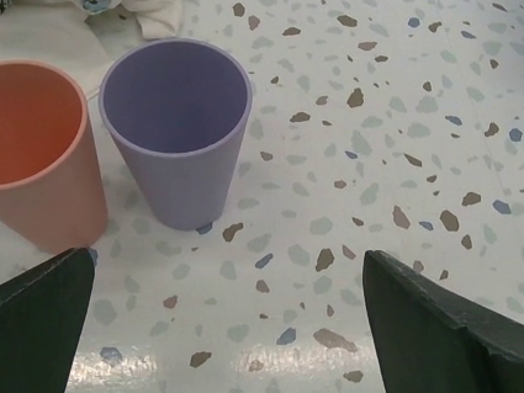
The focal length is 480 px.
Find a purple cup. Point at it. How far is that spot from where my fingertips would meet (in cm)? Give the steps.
Where the fingertips would meet: pixel (226, 262), depth ≈ 14.8 cm
Purple cup: pixel (175, 97), depth ≈ 32.6 cm
Ahead = object depth - fingertip depth = 32.6 - 14.8 = 17.8 cm
Right of the fingertips ≈ -4.4 cm
Down from the fingertips ≈ -8.2 cm
Distance = sqrt(ahead^2 + right^2 + down^2) = sqrt(17.8^2 + (-4.4)^2 + (-8.2)^2) = 20.1 cm
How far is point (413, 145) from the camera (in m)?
0.422
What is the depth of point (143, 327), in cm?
33.3
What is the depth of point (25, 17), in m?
0.430
